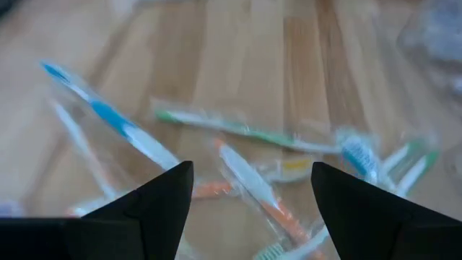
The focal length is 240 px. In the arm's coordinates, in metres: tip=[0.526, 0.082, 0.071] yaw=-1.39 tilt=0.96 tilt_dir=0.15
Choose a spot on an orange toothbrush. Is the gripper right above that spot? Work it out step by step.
Orange toothbrush: pixel (252, 180)
Going straight down, the gripper lands at: (240, 214)
Offset right in the image ≈ 0.009 m
Offset up in the image ≈ 0.025 m
Image right, in the arm's axes = (cos(yaw), sin(yaw)) = (cos(-1.39), sin(-1.39)) = (0.180, -0.984)
Image up, in the arm's axes = (-sin(yaw), cos(yaw)) = (0.984, 0.180)
Move = offset right × image right + offset up × image up = 0.009 × (0.180, -0.984) + 0.025 × (0.984, 0.180) = (0.026, -0.004) m
Goal = tip + move = (0.526, 0.082) + (0.026, -0.004) = (0.552, 0.078) m
Length of the move = √(0.026² + (-0.004)²) = 0.026 m
Lined up (within 0.02 m)? 0.026 ≥ 0.02, so no
